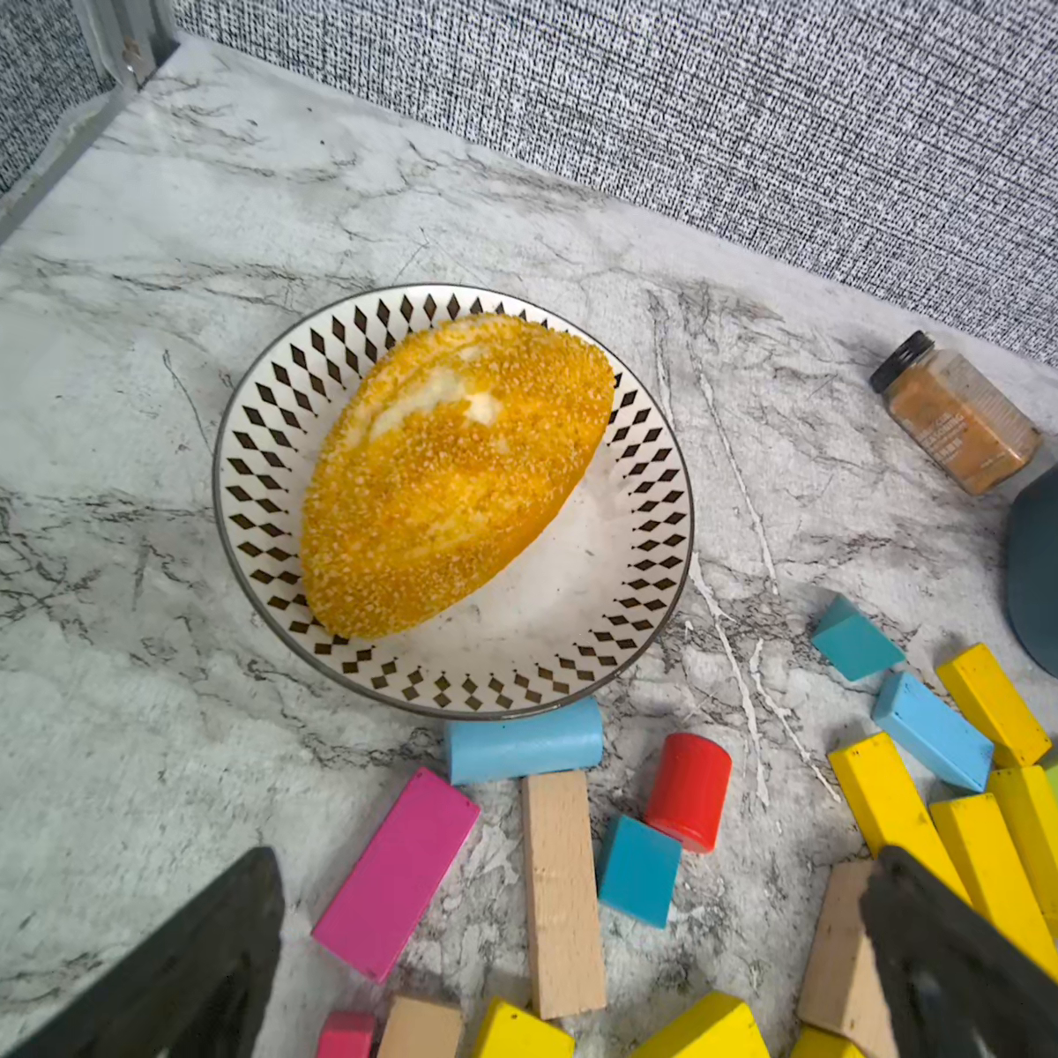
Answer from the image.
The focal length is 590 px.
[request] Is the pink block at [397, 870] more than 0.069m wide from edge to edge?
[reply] No.
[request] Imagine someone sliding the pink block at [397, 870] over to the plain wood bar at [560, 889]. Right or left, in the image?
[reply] Right.
